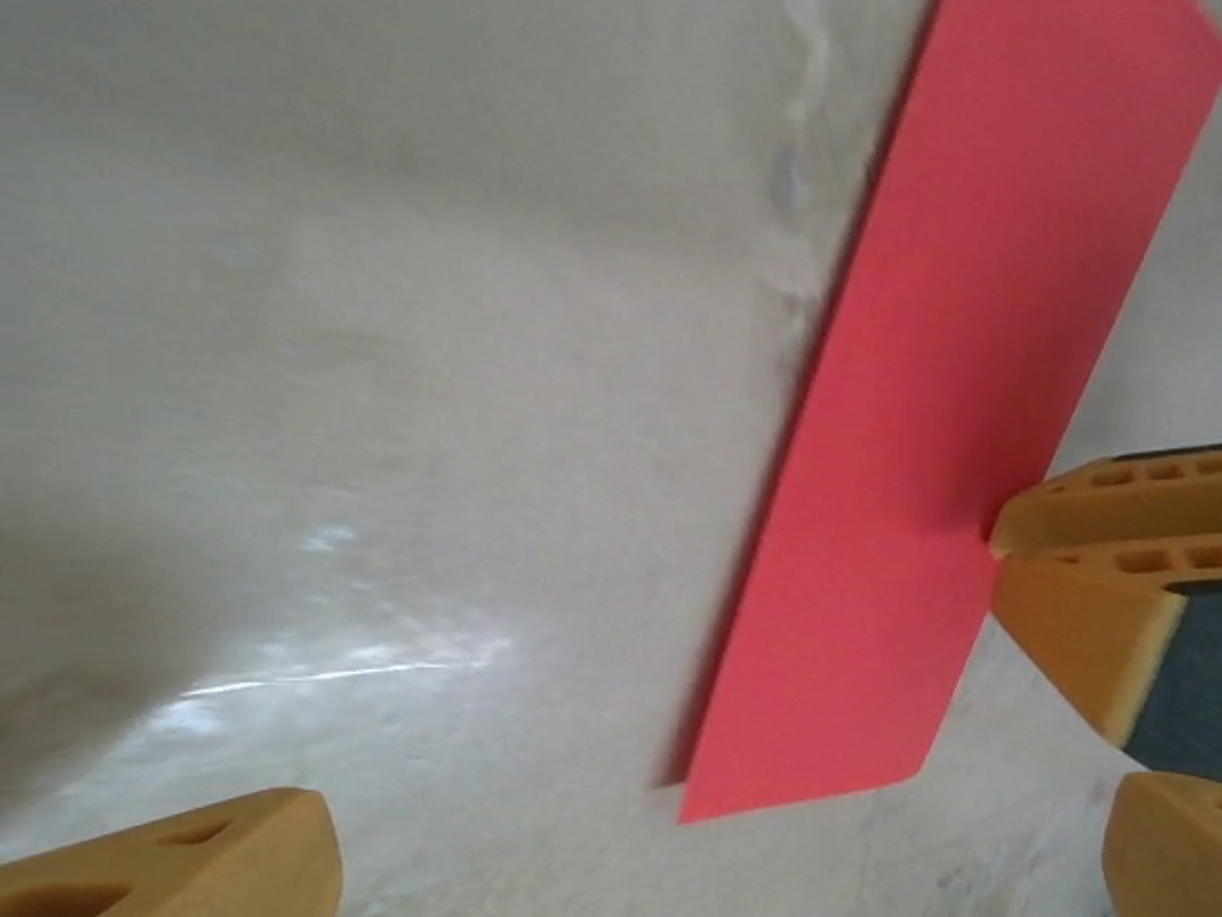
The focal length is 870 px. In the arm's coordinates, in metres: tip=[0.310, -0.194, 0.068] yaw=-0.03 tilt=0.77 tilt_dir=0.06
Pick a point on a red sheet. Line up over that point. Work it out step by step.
Red sheet: at (982, 371)
Spot straight below the gripper: (466, 632)
Error right in the image: about 0.134 m
Error up in the image: about 0.017 m
Image right, in the arm's axes = (cos(yaw), sin(yaw)) = (cos(-0.03), sin(-0.03)) = (1.000, -0.030)
Image up, in the arm's axes = (-sin(yaw), cos(yaw)) = (0.030, 1.000)
Move = error right * image right + error up * image up = 0.134 * (1.000, -0.030) + 0.017 * (0.030, 1.000) = (0.135, 0.013) m
New position = tip + move = (0.310, -0.194) + (0.135, 0.013) = (0.445, -0.181) m
Distance to move = sqrt(0.135^2 + 0.013^2) = 0.136 m
Lined up to begin with (within 0.02 m)? 0.136 >= 0.02, so no
